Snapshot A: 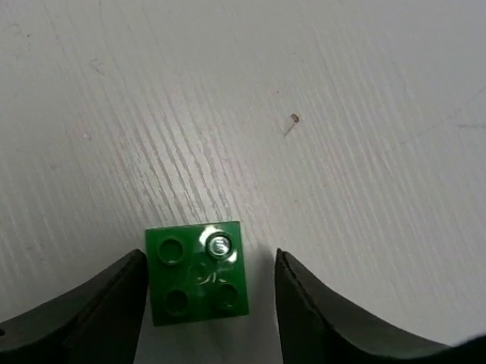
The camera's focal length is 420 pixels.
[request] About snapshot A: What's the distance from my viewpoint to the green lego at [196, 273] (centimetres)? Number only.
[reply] 13.3
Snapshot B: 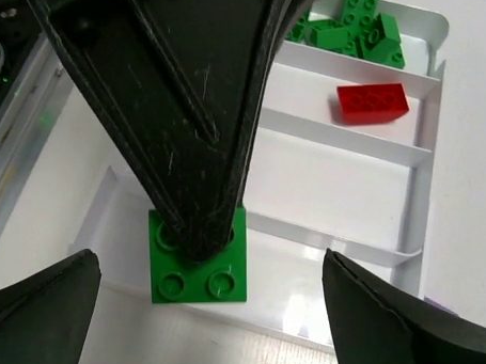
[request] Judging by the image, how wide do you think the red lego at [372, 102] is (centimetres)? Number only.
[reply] 3.7
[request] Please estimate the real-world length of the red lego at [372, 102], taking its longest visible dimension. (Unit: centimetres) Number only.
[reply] 6.4
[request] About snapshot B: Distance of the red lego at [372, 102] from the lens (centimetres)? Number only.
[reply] 39.4
